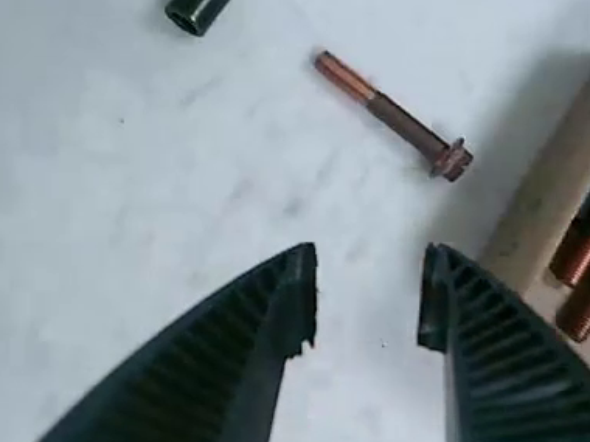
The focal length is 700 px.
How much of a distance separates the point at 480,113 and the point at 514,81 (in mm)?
23

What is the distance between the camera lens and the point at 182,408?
0.315 feet

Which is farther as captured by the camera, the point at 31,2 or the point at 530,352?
the point at 31,2

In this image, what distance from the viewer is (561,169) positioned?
0.263 meters

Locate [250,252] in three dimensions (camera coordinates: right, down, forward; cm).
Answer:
(-1.7, 1.2, 27.7)

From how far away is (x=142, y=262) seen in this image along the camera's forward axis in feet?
0.892

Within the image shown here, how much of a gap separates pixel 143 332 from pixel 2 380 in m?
0.049

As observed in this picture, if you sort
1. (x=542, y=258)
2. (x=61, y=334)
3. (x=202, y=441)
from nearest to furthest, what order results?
(x=202, y=441) < (x=542, y=258) < (x=61, y=334)

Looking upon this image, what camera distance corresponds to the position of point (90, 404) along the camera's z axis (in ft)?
0.319

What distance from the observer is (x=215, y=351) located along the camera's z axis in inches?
4.23

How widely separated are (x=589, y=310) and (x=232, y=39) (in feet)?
0.598

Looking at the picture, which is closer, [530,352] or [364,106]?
[530,352]

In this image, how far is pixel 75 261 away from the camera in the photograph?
0.883 ft

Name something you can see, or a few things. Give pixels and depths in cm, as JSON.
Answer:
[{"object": "bolt", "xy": [388, 117], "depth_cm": 27.9}]

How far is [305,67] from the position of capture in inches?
11.22

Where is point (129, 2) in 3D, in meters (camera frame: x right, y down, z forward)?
(-0.065, -0.086, 0.279)

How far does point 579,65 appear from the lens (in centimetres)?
30.0

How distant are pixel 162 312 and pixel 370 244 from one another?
0.274 ft
